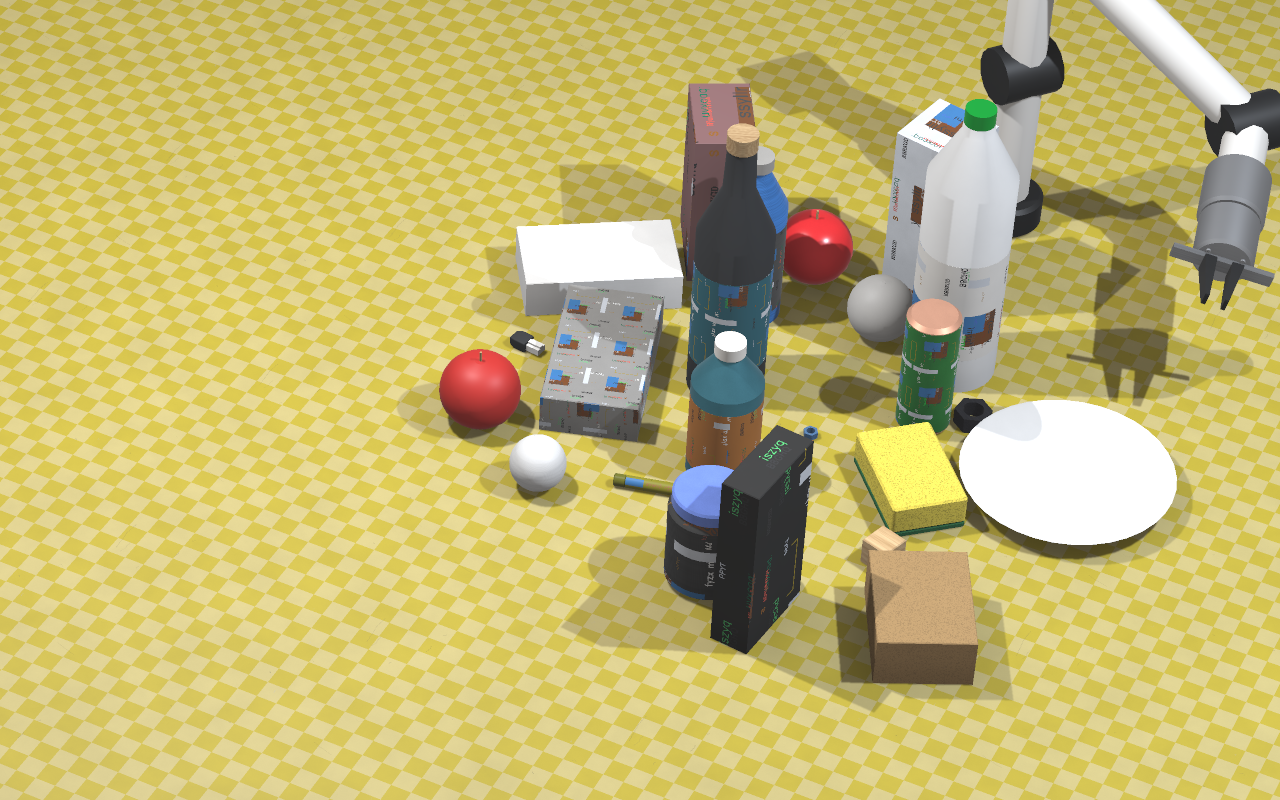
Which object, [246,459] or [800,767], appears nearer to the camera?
[800,767]

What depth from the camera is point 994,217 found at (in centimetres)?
364.7

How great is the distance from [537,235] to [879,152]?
1.365ft

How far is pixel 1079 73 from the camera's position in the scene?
13.764ft

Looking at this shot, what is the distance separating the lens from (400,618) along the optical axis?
11.517 feet

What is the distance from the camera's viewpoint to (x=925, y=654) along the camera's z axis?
345.0cm

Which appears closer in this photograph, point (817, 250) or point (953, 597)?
point (953, 597)

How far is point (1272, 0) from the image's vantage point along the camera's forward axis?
431.6 cm

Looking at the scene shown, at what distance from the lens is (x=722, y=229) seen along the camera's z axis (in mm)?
3627

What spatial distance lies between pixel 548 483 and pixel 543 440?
0.040 m

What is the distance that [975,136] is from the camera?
3.616 m

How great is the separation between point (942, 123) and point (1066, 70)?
1.505 feet

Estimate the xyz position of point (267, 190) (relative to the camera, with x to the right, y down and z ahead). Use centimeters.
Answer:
(-38.2, -21.5, 397.9)

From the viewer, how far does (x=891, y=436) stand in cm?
367.4

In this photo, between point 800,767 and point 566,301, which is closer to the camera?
point 800,767

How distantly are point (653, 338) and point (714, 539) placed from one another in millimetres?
334

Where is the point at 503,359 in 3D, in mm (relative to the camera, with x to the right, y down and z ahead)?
(-130, -38, 3690)
